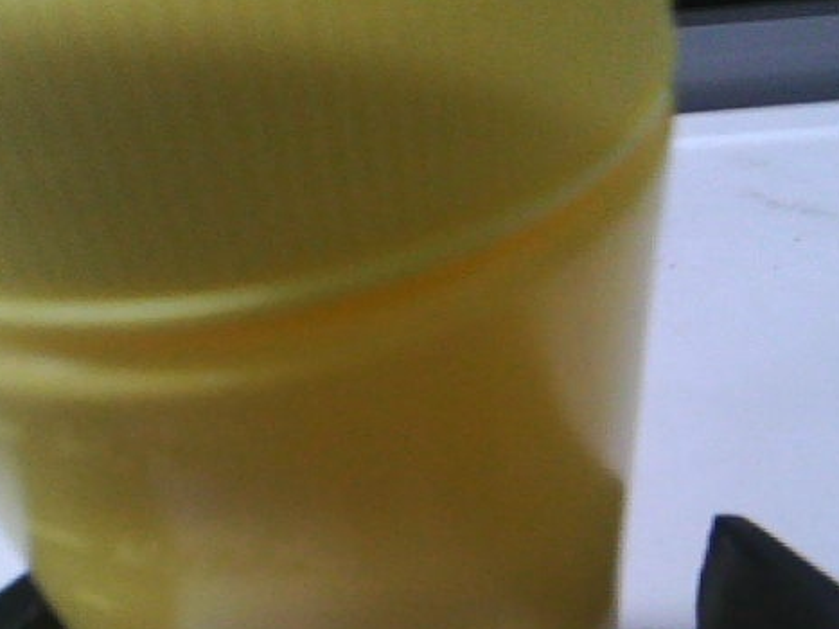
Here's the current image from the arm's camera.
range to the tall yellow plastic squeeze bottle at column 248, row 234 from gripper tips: 2 in
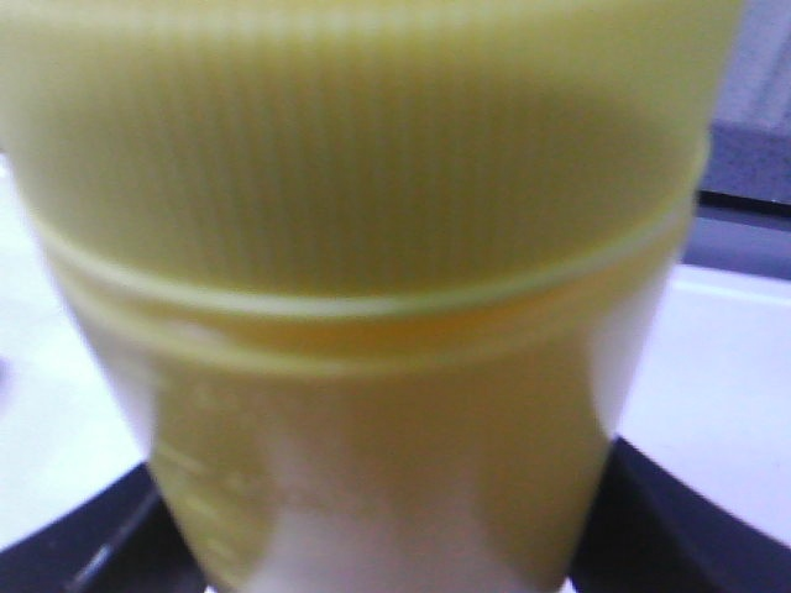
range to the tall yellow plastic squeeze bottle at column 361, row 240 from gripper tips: 2 in
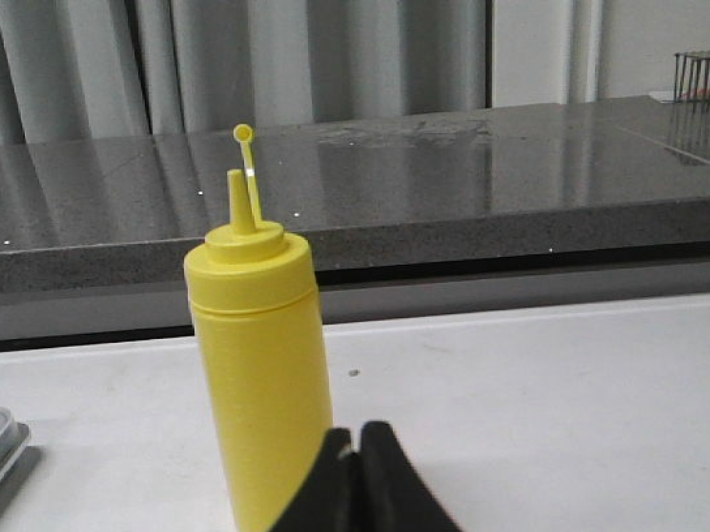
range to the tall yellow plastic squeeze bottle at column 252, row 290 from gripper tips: 7 in
